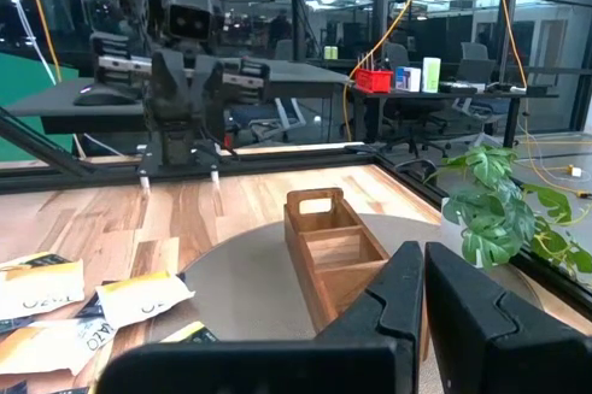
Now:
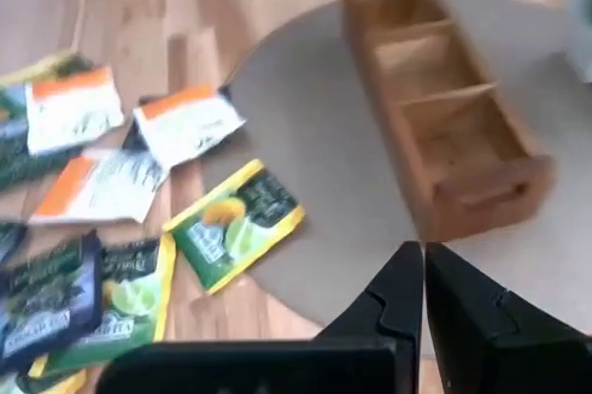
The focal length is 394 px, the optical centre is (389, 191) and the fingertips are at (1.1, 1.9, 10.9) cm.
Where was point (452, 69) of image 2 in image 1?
[363, 256]
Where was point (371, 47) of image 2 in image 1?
[303, 241]
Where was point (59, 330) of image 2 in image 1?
out of view
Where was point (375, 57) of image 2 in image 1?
[305, 243]
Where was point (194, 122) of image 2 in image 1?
[149, 293]
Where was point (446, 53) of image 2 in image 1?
[360, 247]
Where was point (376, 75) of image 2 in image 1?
[305, 254]
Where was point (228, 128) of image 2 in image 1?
[179, 298]
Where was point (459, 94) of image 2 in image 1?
[364, 264]
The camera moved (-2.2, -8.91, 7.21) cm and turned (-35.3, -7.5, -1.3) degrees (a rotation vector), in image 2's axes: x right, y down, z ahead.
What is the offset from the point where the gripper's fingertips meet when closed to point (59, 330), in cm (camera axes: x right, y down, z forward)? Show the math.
Same point in image 1: out of view, so can't triangulate
Depth: about 21.0 cm
Right of the camera: about -17.9 cm
Down from the camera: about 7.6 cm
Offset = (right, down, depth) - fingertips = (-17.9, 7.6, 21.0) - (1.1, 1.9, 10.9) = (-19.0, 5.7, 10.1) cm
If I closed now, would that point be between the fingertips? no
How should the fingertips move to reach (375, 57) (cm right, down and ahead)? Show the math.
Same point in image 1: (305, 243)
Lens distortion: small
With the camera's turn undone = (305, 243) rotated by (35.3, 7.5, 1.3) degrees = (354, -17)
Parallax in y = -17 - 57 = -74 px
Pixels from centre = -17 - 191 = -208 px
Depth = (focal length * move down - pixels from centre * move ahead) / parallax = (394 * (-8.91) - (-208) * 7.21) / (-74) = (-3510.54 - (-1499.68)) / (-74) = -2010.86 / (-74) = 27.2 cm
Right of the camera = (x - centre x) * depth / focal length = (375 - 389) * 27.2 / 394 = -1.0 cm
Down from the camera = (y - centre y) * depth / focal length = (57 - 191) * 27.2 / 394 = -9.3 cm
Offset = (right, down, depth) - fingertips = (-1.0, -9.3, 27.2) - (1.1, 1.9, 10.9) = (-2.1, -11.2, 16.3) cm
If I closed now, would that point be between the fingertips? no
